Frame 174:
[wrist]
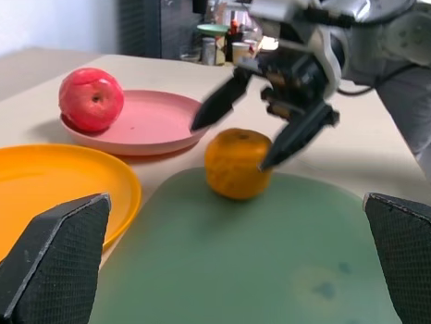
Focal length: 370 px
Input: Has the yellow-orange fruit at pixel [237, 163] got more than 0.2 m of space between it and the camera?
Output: yes
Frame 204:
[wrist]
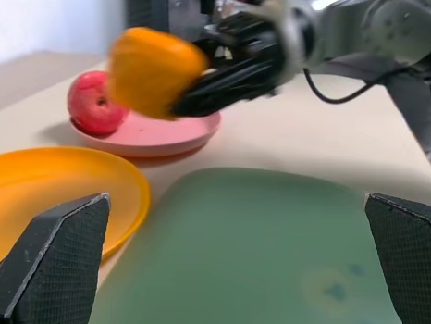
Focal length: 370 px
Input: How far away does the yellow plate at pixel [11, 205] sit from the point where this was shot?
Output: The photo places the yellow plate at pixel [11, 205] at a depth of 0.317 m.
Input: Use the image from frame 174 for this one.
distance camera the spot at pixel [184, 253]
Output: The spot at pixel [184, 253] is at a depth of 0.275 m.
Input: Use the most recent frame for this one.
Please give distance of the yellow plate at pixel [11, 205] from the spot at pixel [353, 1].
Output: The 3D distance between the yellow plate at pixel [11, 205] and the spot at pixel [353, 1] comes to 0.336 m.
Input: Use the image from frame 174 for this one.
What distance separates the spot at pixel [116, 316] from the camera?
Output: The z-distance from the camera to the spot at pixel [116, 316] is 0.220 m.
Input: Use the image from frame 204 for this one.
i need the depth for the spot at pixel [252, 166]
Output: Along the camera's viewing axis, the spot at pixel [252, 166] is 0.402 m out.
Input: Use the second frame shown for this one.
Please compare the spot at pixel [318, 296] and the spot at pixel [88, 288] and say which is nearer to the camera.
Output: Between the spot at pixel [318, 296] and the spot at pixel [88, 288], the lens is nearest to the spot at pixel [88, 288].
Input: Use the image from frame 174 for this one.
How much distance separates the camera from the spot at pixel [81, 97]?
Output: The spot at pixel [81, 97] lies at roughly 0.415 m from the camera.
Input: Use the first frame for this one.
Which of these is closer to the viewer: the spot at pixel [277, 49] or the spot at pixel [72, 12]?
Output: Between the spot at pixel [277, 49] and the spot at pixel [72, 12], the one that comes first in depth is the spot at pixel [277, 49].
